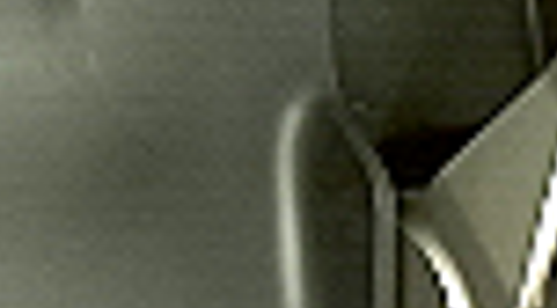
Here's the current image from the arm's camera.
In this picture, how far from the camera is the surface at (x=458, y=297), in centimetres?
roughly 29.4 cm
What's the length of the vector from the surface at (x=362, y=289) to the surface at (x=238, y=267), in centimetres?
roughly 6.2 cm
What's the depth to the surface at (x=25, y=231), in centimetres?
roughly 29.3 cm
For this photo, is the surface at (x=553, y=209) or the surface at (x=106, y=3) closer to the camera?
the surface at (x=553, y=209)
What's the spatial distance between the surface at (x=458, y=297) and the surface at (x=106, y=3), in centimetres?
roughly 20.3 cm
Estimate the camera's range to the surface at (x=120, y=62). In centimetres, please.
roughly 30.3 cm
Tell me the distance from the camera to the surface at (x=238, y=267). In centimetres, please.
roughly 33.1 cm
